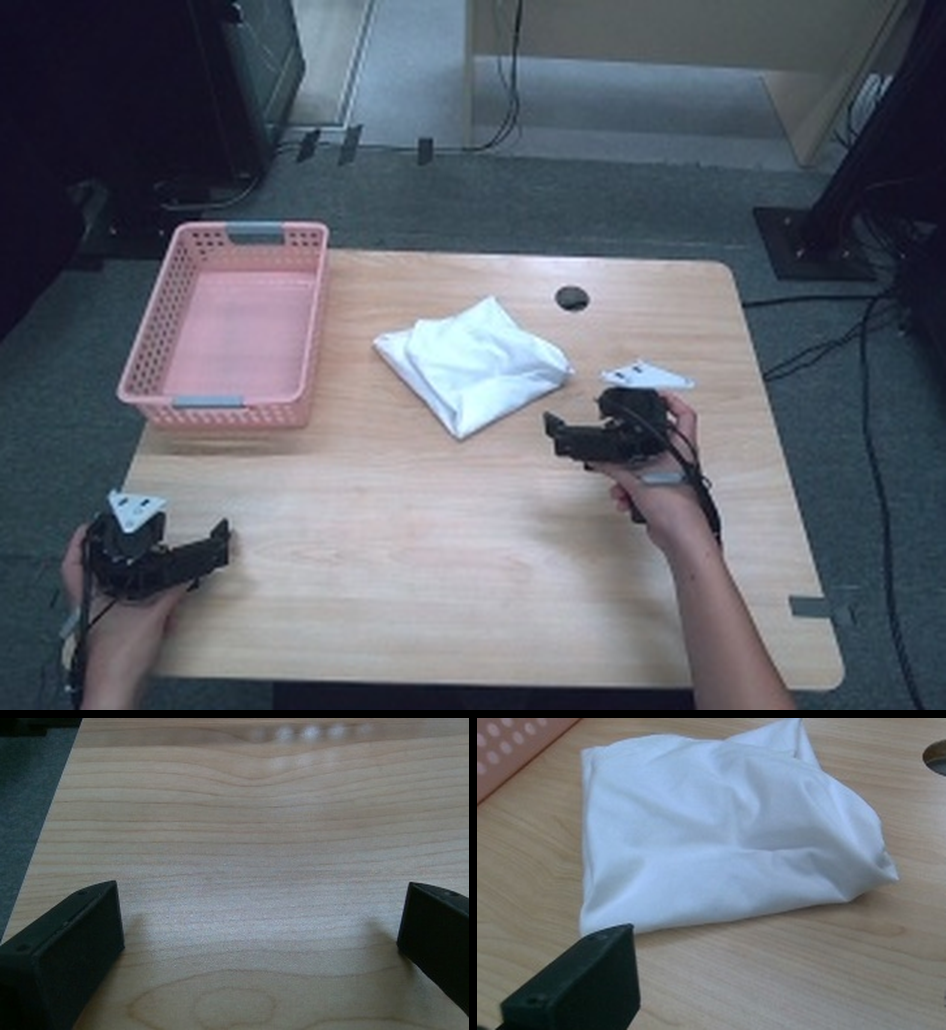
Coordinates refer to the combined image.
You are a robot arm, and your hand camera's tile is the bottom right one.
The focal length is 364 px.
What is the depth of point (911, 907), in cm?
20.0
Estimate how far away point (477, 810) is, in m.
0.30
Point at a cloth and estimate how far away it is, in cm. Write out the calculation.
Location: (719, 825)
Edges: (583, 842), (867, 805)
Size in pixels = √((867 - 583)² + (842 - 805)²) = 286 px
True size ≈ 17.2 cm
Distance from the camera = focal length × true size / size in pixels = 364 × 17.2 / 286 = 21.9 cm
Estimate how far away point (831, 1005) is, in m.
0.17
